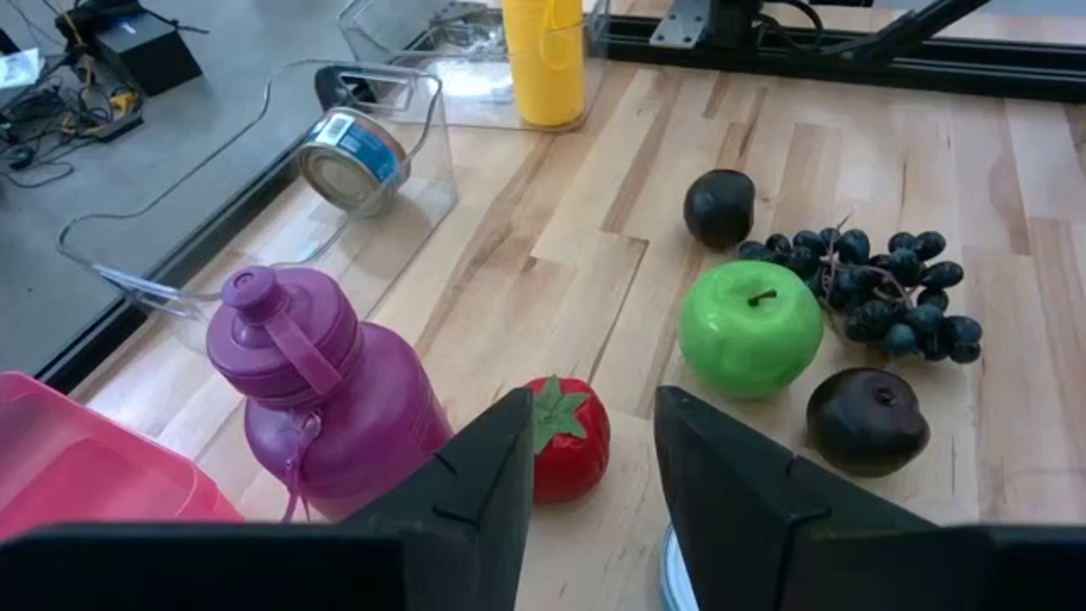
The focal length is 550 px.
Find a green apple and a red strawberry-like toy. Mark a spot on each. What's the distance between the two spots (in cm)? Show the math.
Green apple: at (752, 328), depth: about 29.5 cm
Red strawberry-like toy: at (565, 437), depth: about 27.3 cm
Gap across the image: about 11.4 cm
Depth gap = 29.5 - 27.3 = 2.2 cm
Total distance = sqrt(gap across the image^2 + depth gap^2) = sqrt(11.4^2 + 2.2^2) = 11.6 cm
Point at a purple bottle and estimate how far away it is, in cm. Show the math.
Position in the image: (323, 403)
Edge pixels: (244, 417), (402, 338)
Size in pixels = sqrt((402 - 244)^2 + (417 - 338)^2) = 177 px
True size: about 6.6 cm
Distance from the camera = focal length * true size / size in pixels = 550 * 6.6 / 177 = 20.5 cm
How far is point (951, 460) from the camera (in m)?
0.30
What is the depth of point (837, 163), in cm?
47.7
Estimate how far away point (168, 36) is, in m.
2.58
